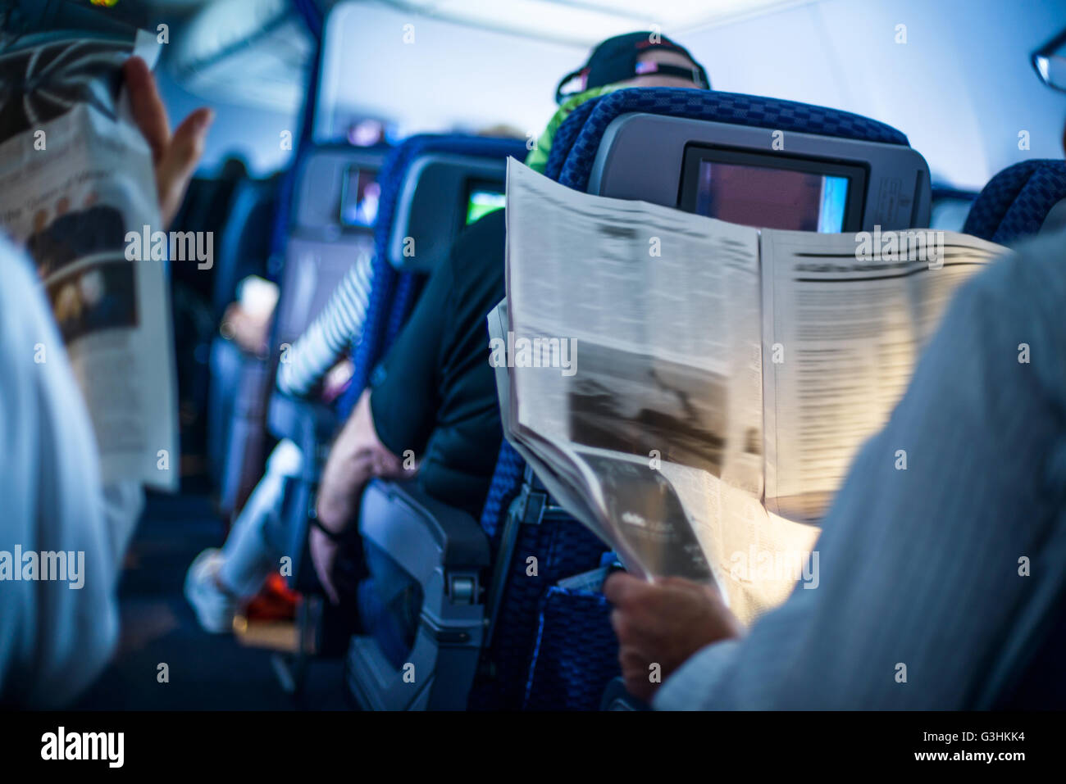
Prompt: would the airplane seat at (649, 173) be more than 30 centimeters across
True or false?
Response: true

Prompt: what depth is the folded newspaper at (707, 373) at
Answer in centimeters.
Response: I'd estimate 106.6 centimeters.

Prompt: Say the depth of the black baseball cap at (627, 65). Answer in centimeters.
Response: Depth: 159.8 centimeters.

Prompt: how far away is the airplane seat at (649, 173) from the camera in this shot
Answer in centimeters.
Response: Close to 113.9 centimeters.

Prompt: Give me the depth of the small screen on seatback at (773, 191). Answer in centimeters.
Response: 118.8 centimeters.

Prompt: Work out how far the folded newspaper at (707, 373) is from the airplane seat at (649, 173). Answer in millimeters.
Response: approx 232 millimeters

